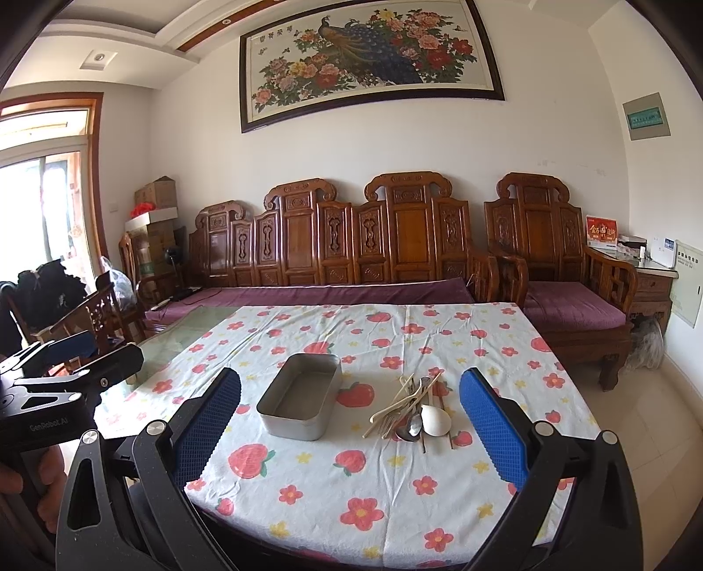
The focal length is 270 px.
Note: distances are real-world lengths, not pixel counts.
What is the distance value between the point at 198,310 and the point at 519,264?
1.38 metres

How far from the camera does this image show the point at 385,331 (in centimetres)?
77.8

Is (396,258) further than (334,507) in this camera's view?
Yes

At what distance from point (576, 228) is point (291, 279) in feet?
6.15

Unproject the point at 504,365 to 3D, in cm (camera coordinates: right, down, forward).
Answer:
(35.6, 15.9, 54.0)

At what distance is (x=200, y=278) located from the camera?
1949mm

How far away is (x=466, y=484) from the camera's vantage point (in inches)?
11.53

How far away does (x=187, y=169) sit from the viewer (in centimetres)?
182.4

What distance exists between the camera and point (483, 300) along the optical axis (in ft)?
3.57

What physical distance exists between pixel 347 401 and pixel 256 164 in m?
1.77

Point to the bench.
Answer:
(564,306)

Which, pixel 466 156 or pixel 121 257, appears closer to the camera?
pixel 466 156

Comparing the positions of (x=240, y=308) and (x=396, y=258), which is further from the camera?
(x=396, y=258)

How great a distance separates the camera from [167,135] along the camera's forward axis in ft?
5.78

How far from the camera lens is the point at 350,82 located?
1325 millimetres

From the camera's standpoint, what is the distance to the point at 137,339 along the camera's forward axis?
1.58 m

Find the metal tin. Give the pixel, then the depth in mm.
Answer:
(301, 406), 506 mm

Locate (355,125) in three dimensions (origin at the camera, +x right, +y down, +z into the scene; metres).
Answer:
(0.035, -1.060, 1.446)

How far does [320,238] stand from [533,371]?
1.41 meters
